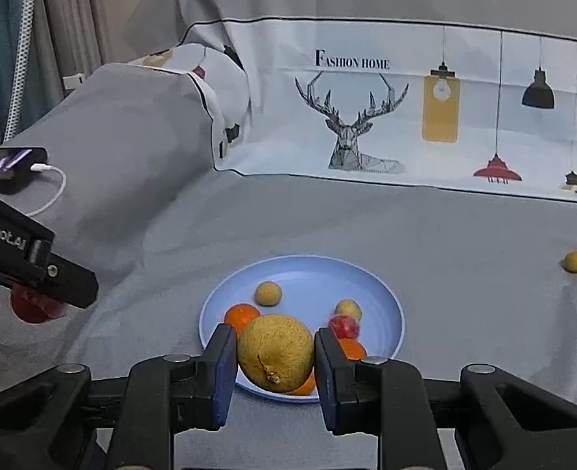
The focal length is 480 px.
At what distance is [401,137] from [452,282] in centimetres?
33.9

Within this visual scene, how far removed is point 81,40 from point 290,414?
1022 millimetres

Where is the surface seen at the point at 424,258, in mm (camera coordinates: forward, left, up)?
(568, -164, -28)

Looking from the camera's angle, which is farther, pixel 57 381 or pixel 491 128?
pixel 491 128

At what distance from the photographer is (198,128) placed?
2.252 ft

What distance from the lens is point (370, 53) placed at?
0.766 metres

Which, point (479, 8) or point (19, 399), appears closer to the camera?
point (19, 399)

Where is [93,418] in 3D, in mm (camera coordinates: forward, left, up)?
(86, 38, -36)

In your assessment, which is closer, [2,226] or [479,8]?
[2,226]

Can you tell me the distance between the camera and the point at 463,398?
0.090 metres

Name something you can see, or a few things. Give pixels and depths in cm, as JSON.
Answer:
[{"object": "plate", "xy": [385, 301], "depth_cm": 48.6}, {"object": "yellow fruit", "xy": [275, 350], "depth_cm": 12.4}]

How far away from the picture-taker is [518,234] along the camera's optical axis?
0.595 m

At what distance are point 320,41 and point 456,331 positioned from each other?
1.774ft

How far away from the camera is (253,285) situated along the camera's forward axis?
1.729 ft

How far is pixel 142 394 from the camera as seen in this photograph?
8.3 cm

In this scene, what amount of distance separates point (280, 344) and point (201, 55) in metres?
0.745

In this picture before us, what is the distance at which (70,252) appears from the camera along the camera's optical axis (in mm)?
452

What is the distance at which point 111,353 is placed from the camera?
0.452 m
